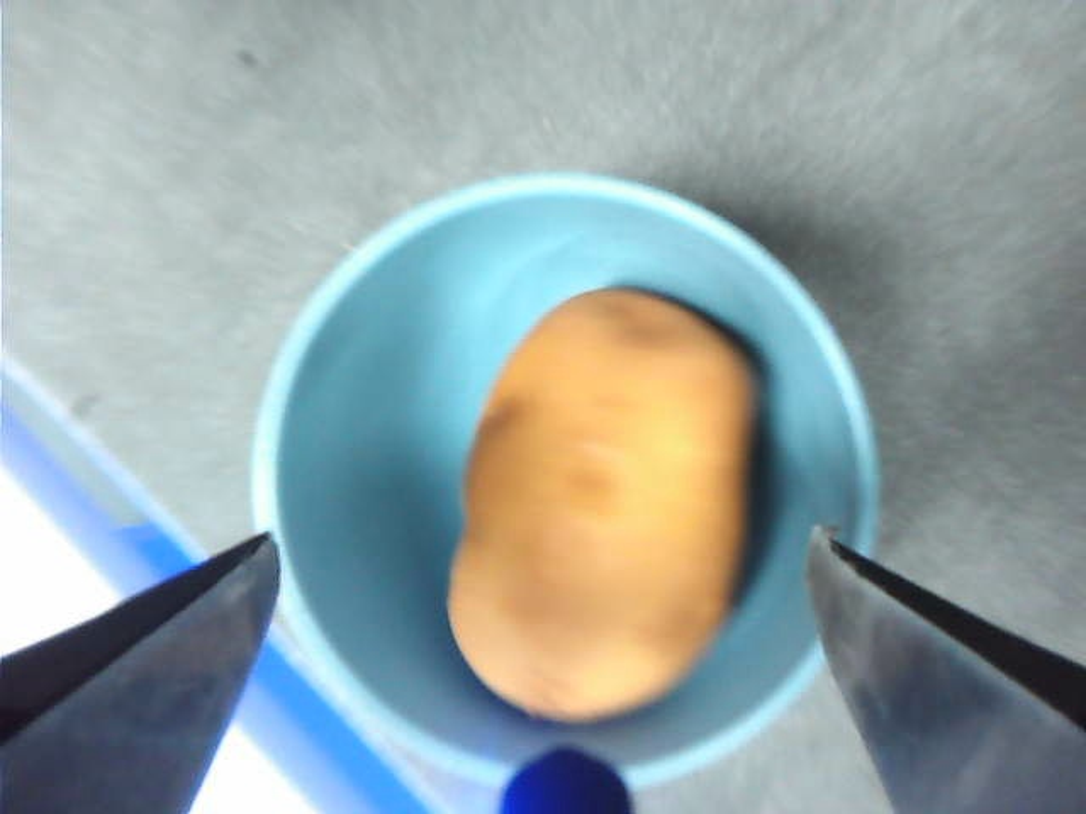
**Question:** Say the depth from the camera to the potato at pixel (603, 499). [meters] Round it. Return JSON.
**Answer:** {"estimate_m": 0.15}

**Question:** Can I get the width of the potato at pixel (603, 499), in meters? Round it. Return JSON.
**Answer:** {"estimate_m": 0.06}

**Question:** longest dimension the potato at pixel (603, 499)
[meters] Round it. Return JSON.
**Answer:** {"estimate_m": 0.09}

